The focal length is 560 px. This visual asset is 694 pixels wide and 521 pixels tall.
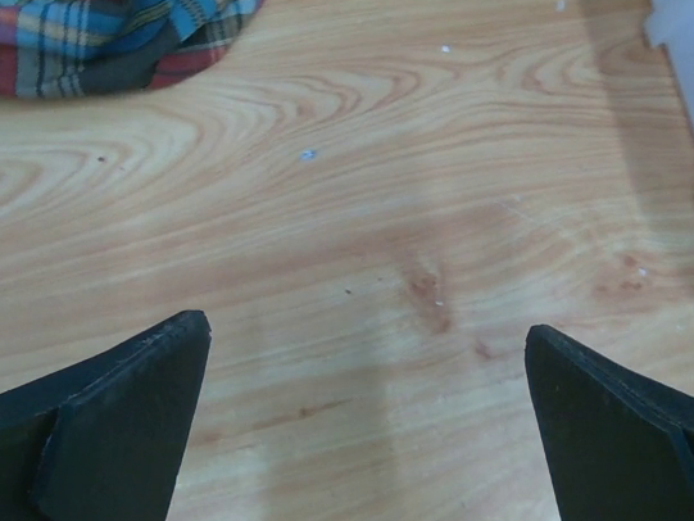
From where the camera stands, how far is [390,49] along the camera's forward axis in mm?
256

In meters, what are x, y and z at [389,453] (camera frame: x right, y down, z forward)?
(0.017, 0.075, 0.216)

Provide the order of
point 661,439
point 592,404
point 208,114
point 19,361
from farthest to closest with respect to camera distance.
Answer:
1. point 208,114
2. point 19,361
3. point 592,404
4. point 661,439

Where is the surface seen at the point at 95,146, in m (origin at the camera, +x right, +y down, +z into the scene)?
(-0.106, -0.048, 0.238)

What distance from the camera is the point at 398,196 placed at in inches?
9.44

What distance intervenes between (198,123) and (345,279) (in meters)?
0.093

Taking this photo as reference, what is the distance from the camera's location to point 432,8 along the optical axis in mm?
262

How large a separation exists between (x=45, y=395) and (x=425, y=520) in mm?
164

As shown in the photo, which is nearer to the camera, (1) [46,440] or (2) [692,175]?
(1) [46,440]

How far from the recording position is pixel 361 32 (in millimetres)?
257

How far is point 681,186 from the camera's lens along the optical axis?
248 mm

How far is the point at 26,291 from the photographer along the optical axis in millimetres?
223

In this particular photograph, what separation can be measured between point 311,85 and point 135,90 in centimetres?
7.7

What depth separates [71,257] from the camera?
0.227 metres

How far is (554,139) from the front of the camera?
0.820 feet

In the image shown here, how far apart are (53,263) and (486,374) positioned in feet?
0.594

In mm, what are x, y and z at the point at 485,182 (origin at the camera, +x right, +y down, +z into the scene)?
(62, -34, 243)

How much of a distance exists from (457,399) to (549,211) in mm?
92

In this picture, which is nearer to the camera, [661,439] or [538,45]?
[661,439]

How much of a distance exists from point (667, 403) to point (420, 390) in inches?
5.43

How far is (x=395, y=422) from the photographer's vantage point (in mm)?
218

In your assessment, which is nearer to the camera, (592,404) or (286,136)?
(592,404)

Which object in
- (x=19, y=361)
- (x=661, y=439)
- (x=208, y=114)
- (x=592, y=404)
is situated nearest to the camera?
(x=661, y=439)
